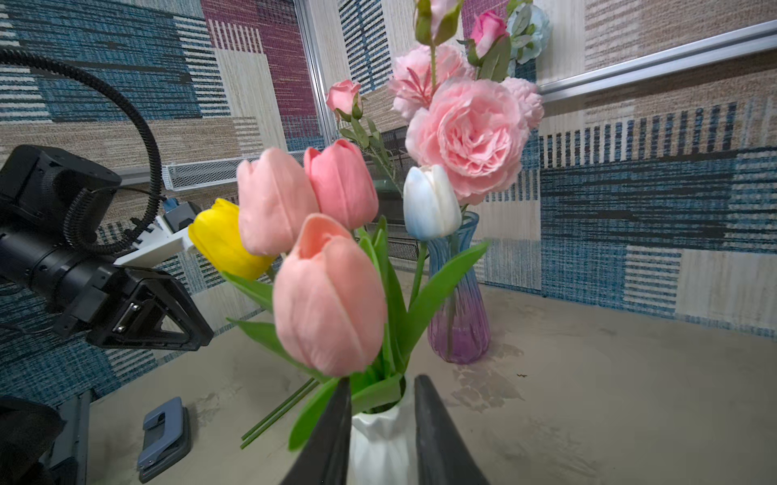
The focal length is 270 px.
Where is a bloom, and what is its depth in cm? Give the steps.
Location: (330, 310)
Edges: (302, 362), (361, 249)
Size in pixels = √((361 - 302)² + (362 - 249)²) = 127 px
Real size ≈ 3.5 cm
Depth = focal length · real size / size in pixels = 270 · 3.5 / 127 = 7.4 cm
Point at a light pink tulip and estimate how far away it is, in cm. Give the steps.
Location: (336, 169)
Edges: (315, 195), (369, 173)
Size in pixels = √((369 - 315)² + (195 - 173)²) = 58 px
Real size ≈ 2.8 cm
Depth = focal length · real size / size in pixels = 270 · 2.8 / 58 = 13.0 cm
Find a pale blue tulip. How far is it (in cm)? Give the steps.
Location: (433, 213)
Edges: (428, 167), (434, 238)
Size in pixels = √((434 - 428)² + (238 - 167)²) = 71 px
Real size ≈ 4.0 cm
Depth = focal length · real size / size in pixels = 270 · 4.0 / 71 = 15.2 cm
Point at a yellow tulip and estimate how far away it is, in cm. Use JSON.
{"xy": [214, 233], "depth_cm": 13.6}
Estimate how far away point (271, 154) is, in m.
0.117
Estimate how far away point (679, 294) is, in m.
0.473
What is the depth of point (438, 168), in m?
0.159
